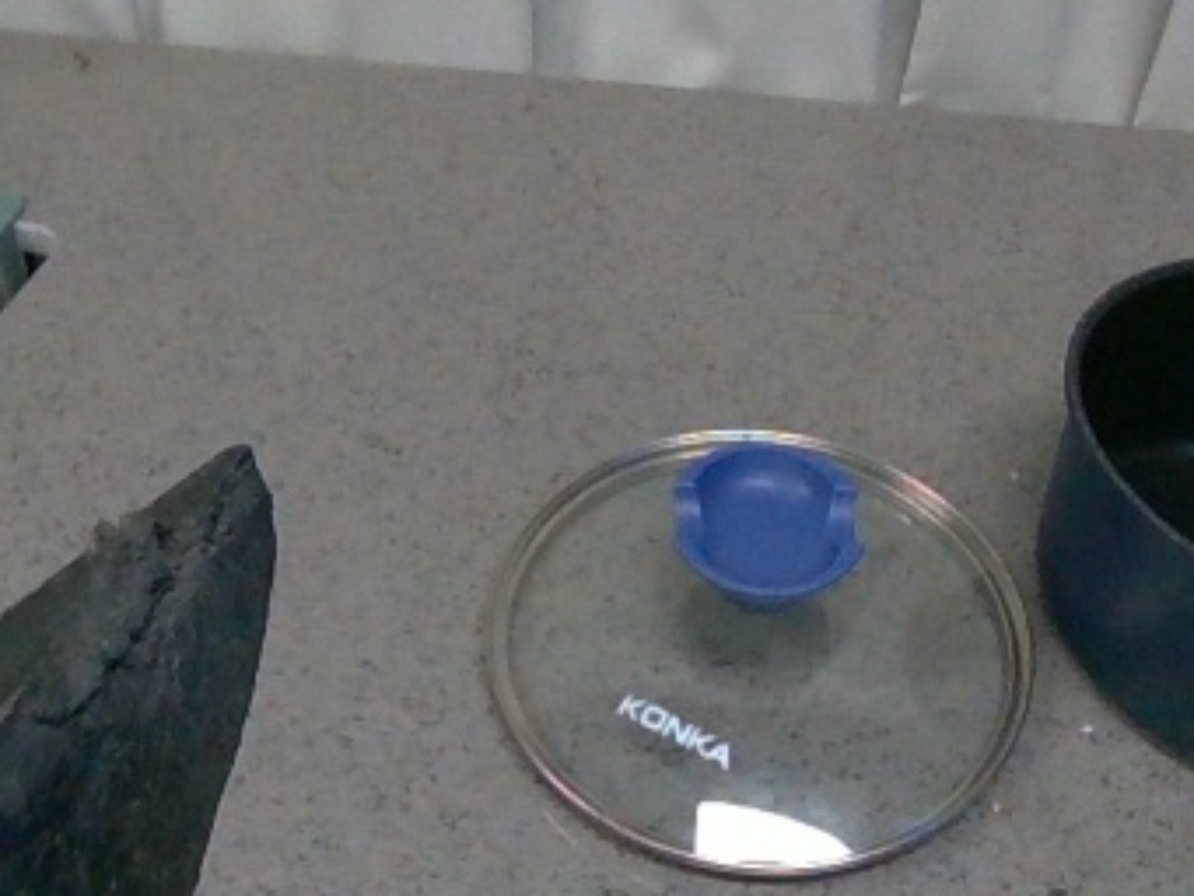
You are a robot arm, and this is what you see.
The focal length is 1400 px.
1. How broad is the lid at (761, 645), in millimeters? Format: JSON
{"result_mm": 166}
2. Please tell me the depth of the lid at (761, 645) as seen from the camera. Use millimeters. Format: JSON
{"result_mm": 439}
